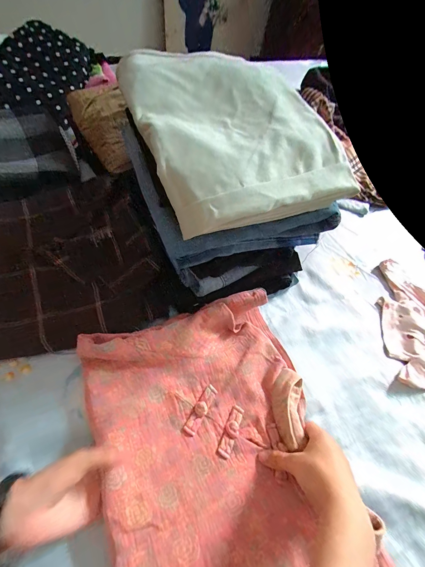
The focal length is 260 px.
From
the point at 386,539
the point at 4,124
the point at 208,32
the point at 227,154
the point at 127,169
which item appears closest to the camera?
the point at 227,154

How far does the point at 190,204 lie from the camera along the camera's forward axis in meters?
0.256

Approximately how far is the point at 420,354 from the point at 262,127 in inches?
17.44

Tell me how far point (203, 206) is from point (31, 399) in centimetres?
34.3

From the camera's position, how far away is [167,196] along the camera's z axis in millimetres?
268

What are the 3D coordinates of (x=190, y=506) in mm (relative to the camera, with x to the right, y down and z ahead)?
(-24, 252, 291)

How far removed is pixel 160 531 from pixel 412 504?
0.321 metres

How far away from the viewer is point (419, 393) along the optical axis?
1.362 ft

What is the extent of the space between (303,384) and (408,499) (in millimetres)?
182

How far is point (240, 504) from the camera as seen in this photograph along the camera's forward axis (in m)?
0.299

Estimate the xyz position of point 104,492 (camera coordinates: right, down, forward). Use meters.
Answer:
(-0.116, 0.224, 0.276)

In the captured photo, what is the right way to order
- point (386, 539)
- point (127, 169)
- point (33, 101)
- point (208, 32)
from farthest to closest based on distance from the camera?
point (208, 32), point (33, 101), point (127, 169), point (386, 539)

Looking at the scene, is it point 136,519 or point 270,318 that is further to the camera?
point 270,318

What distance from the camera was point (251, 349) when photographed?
383mm

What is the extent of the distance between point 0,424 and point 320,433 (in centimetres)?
40.8

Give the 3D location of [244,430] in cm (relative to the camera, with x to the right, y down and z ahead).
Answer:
(4.3, 19.6, 34.4)

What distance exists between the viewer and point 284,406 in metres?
0.349

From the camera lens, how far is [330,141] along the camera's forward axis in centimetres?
32.2

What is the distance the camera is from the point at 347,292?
1.643ft

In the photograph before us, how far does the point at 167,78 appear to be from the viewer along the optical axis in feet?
0.970

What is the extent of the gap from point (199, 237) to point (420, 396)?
436 millimetres

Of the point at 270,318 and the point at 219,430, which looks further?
the point at 270,318

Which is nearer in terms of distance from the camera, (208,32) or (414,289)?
(414,289)
